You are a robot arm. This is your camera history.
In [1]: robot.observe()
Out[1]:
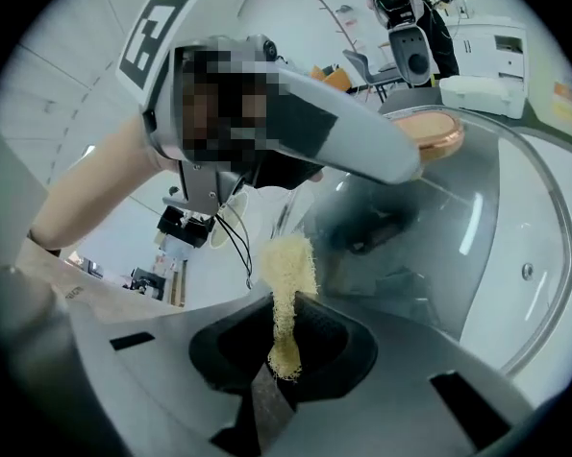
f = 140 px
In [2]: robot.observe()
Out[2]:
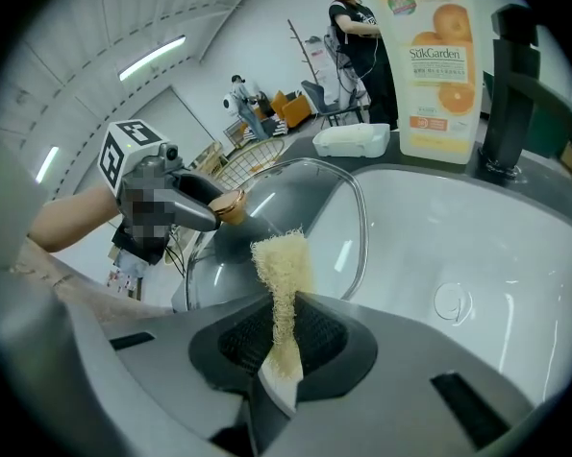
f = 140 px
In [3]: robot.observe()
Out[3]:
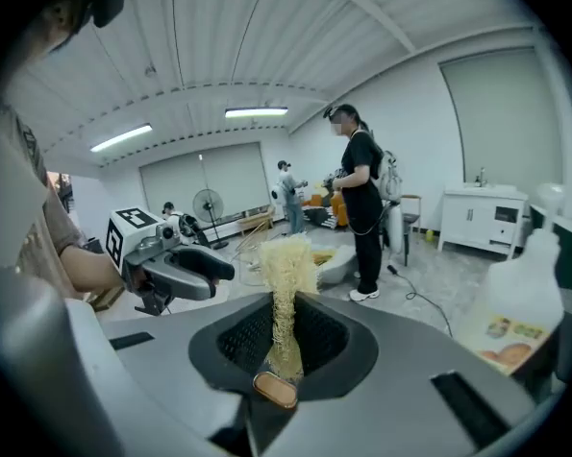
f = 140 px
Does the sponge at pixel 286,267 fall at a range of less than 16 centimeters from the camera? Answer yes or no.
Yes
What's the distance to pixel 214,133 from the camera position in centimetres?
341.8 centimeters
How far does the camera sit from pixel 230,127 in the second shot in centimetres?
353.4 centimeters
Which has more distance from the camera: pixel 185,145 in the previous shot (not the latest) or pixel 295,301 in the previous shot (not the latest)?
Pixel 185,145 in the previous shot (not the latest)
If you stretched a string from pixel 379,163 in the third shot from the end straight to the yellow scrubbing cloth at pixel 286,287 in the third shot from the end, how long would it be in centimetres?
8.6 centimeters
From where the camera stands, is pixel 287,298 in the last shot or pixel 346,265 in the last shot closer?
Pixel 287,298 in the last shot
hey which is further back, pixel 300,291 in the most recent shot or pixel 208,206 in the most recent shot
Pixel 208,206 in the most recent shot
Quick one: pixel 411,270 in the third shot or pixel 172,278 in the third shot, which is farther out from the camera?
Pixel 411,270 in the third shot
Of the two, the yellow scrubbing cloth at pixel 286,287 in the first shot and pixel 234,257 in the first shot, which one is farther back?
Pixel 234,257 in the first shot
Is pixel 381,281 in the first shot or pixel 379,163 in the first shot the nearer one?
Pixel 379,163 in the first shot
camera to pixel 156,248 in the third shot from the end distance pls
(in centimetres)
304.9 centimeters
